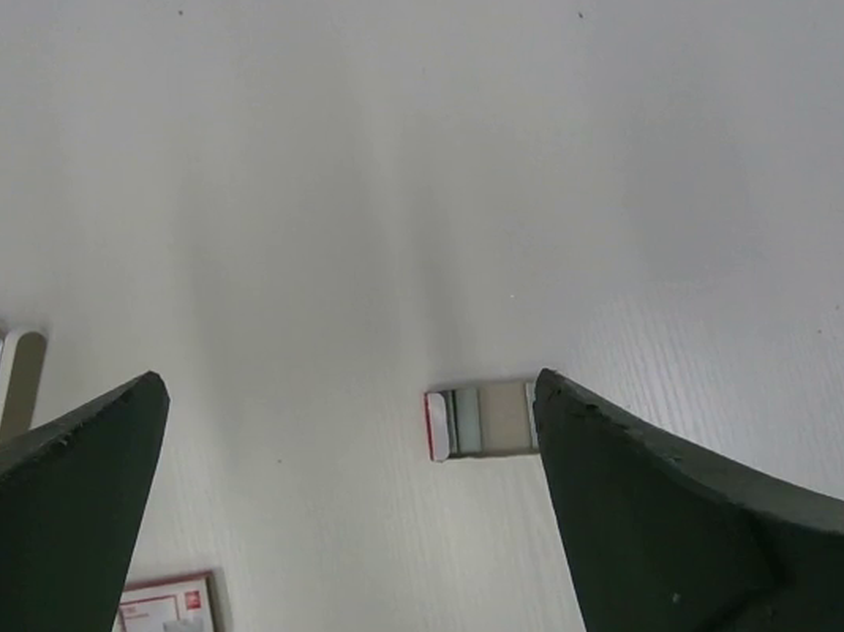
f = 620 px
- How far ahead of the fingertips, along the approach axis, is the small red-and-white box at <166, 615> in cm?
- 1.1 centimeters.
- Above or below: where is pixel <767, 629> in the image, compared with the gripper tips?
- Below.
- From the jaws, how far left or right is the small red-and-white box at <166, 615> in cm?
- Left by 11.4 centimeters.
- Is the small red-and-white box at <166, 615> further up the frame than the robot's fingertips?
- No.
